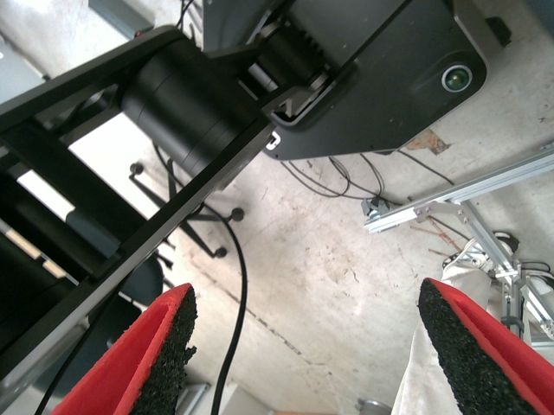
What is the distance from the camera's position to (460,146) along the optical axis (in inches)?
40.72

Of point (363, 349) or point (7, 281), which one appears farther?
point (363, 349)

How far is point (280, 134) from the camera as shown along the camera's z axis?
35.04 inches

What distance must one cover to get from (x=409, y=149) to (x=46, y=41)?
1.87 metres

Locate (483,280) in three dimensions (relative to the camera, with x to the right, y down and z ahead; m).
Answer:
(0.688, 0.228, 1.113)

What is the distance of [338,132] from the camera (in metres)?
0.82

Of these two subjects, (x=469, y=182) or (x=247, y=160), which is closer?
(x=247, y=160)

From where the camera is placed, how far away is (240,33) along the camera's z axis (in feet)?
2.58

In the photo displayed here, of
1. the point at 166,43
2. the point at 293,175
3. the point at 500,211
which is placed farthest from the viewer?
the point at 293,175

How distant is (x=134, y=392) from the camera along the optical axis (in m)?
0.06

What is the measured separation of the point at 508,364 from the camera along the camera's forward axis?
0.07 metres

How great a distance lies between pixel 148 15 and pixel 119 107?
47.61 inches

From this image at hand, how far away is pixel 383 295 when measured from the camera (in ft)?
5.42

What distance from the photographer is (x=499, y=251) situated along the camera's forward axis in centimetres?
103.7

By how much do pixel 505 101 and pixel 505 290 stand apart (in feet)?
1.84

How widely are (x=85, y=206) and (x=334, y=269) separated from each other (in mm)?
1535

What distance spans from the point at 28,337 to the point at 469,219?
107.7cm

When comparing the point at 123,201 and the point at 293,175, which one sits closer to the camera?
the point at 123,201

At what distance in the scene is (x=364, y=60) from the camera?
0.72m

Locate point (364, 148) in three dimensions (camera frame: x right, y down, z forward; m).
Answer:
(0.212, -0.160, 0.825)

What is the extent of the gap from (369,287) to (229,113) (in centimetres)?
147.9

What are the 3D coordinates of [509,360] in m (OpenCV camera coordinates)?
(0.049, 0.032, 0.070)

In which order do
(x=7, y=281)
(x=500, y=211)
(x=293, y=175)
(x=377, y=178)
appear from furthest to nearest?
1. (x=293, y=175)
2. (x=377, y=178)
3. (x=500, y=211)
4. (x=7, y=281)
